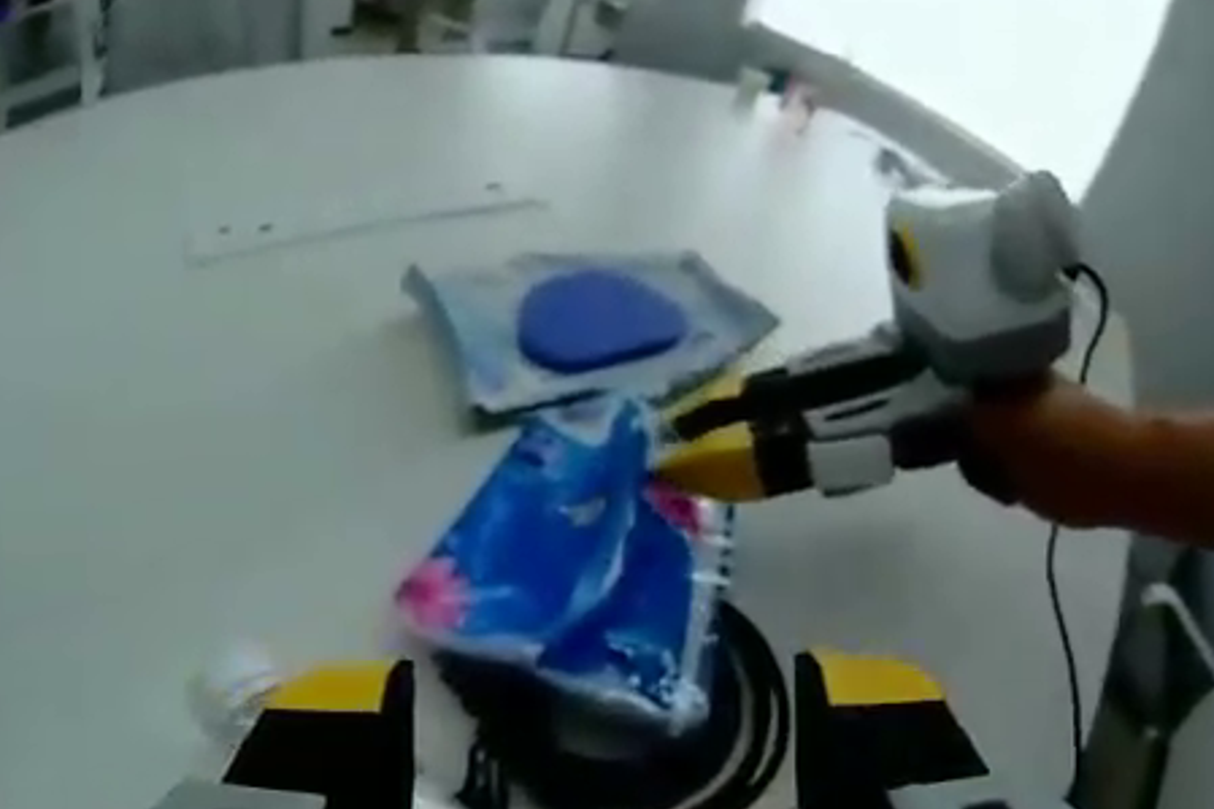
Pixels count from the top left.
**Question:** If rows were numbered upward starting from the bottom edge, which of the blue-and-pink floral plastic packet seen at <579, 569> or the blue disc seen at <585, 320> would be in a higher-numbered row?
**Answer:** the blue disc

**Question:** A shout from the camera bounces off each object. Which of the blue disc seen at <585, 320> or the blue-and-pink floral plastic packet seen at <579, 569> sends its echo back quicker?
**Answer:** the blue-and-pink floral plastic packet

